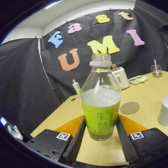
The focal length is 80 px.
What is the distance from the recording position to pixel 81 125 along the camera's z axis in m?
0.10

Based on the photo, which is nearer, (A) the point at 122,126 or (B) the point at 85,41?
(A) the point at 122,126

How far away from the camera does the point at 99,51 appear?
78.8 cm

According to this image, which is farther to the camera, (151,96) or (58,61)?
(58,61)

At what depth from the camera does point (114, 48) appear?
0.72 m

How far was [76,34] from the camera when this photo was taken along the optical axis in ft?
2.65

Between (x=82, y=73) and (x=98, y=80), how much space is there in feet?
2.68

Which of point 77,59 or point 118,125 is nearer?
point 118,125

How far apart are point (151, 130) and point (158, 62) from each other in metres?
1.01

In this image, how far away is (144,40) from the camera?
52.7 cm

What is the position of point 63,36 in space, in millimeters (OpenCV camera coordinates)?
(-359, -791, 857)

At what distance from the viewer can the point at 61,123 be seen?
0.38 meters

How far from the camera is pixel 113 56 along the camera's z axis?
0.74 metres

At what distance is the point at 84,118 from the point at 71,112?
1.270 feet

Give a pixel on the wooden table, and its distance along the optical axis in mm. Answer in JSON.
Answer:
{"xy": [160, 91], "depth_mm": 240}

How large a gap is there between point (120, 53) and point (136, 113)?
2.432 ft

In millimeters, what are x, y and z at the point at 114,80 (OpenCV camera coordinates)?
(43, -5, 101)

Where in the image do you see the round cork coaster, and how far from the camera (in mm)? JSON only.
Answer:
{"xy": [130, 107], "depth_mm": 271}

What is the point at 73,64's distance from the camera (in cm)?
91.4
